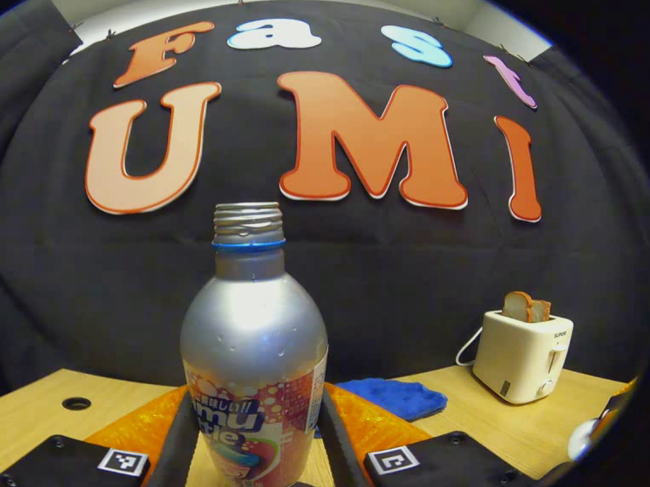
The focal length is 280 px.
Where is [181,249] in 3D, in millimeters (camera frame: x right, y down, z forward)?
(-219, 7, 378)

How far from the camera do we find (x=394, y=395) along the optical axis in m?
0.353

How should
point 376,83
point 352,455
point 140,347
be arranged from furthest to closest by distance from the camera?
1. point 376,83
2. point 140,347
3. point 352,455

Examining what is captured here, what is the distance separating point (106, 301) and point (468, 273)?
26.29 inches

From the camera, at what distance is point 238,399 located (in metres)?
0.077

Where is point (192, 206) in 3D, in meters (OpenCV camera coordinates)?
(-0.201, -0.070, 0.385)

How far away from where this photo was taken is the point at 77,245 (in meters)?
0.340

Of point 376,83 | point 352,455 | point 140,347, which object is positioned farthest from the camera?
point 376,83

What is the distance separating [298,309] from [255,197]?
0.340 metres

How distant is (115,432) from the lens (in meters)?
0.055

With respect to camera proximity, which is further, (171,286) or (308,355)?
(171,286)

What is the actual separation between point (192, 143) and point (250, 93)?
0.159m

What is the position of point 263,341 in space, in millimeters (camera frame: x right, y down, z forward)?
(-19, 36, 81)

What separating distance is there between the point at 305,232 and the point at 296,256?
0.146ft

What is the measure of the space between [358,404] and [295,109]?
1.582 ft

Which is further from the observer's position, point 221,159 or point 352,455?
point 221,159

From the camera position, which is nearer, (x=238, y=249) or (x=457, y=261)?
(x=238, y=249)

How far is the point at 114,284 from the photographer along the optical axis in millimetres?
352

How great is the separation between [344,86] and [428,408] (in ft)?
2.049

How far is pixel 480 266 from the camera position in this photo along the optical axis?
484 millimetres

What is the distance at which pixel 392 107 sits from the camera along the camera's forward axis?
45.8 cm

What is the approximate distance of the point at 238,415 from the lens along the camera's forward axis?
77mm

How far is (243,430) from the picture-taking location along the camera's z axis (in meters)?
0.079
